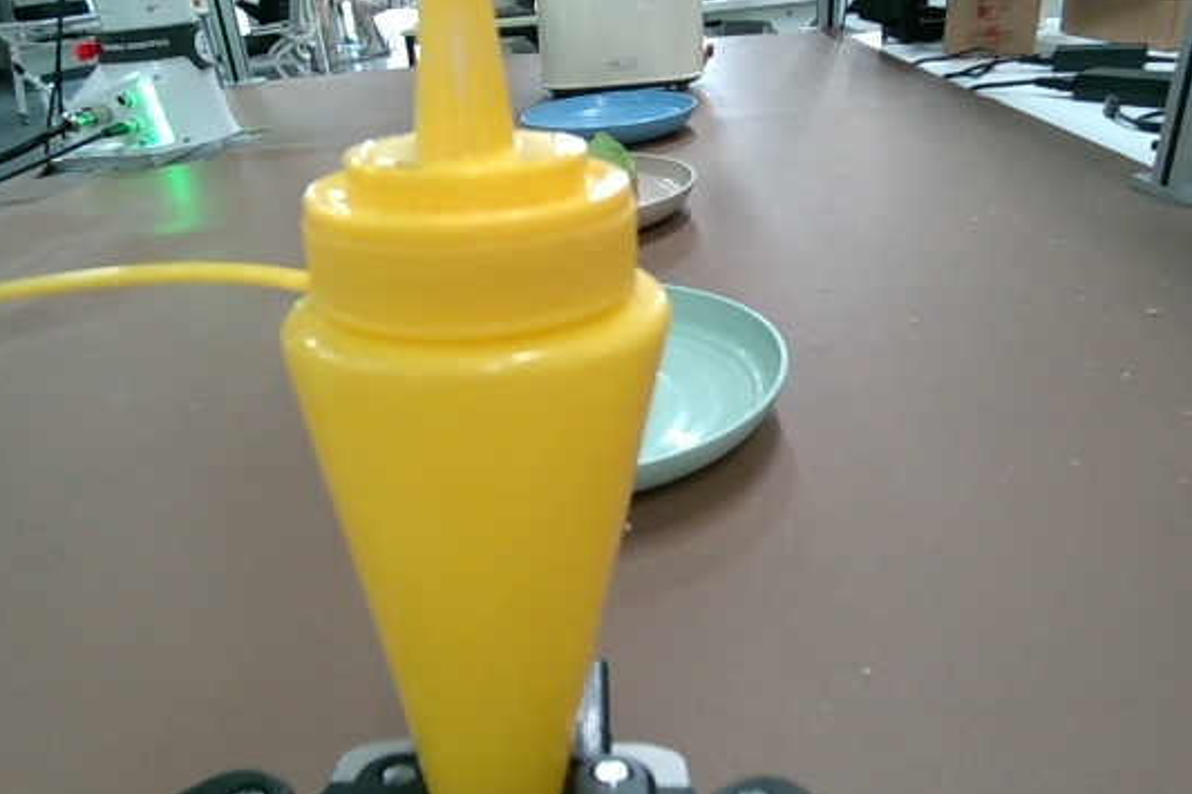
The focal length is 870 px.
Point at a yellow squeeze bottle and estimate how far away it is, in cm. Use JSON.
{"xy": [472, 338], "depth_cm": 7.8}
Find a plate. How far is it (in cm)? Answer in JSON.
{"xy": [725, 358], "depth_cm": 42.4}
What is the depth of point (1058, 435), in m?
0.364
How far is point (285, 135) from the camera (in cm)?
115.6
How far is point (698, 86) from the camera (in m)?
1.235
